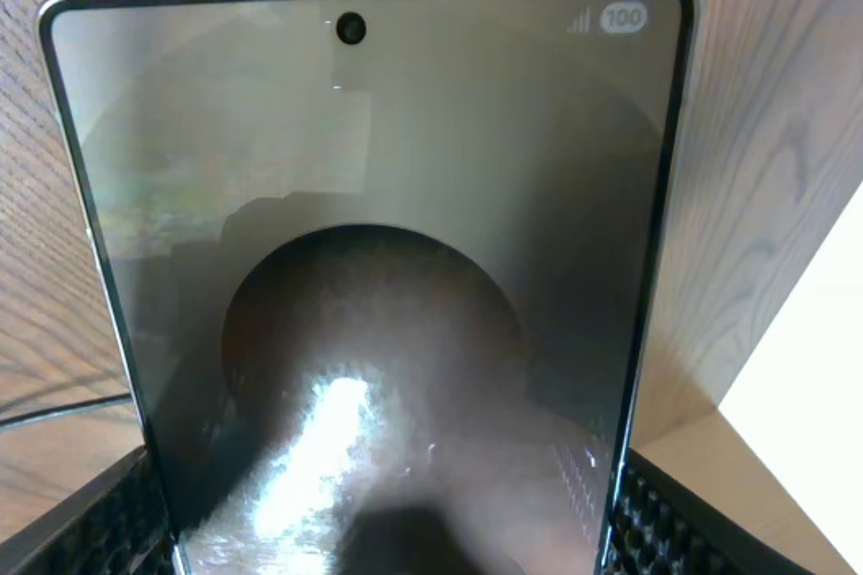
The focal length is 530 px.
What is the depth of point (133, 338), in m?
0.08
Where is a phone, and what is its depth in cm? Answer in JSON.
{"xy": [373, 165], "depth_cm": 7.1}
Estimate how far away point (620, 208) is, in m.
0.07
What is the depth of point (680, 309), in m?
0.49
